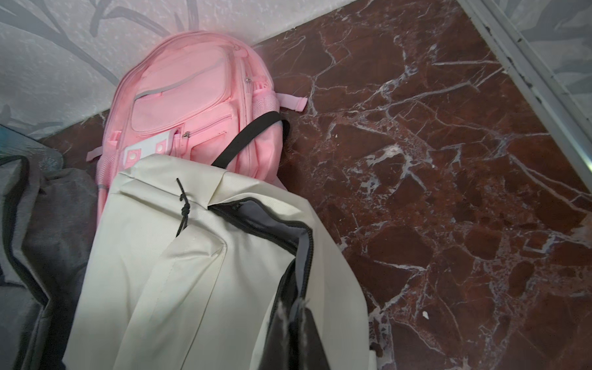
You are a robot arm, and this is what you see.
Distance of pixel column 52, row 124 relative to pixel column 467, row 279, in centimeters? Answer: About 101.6 centimeters
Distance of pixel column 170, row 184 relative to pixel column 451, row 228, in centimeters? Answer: About 34.3 centimeters
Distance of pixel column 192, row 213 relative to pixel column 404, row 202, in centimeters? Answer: About 26.7 centimeters
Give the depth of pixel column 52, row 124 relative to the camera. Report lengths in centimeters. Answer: About 63.3 centimeters
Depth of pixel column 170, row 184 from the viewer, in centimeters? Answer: About 26.1 centimeters
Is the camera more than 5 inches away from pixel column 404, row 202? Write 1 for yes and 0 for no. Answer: 1
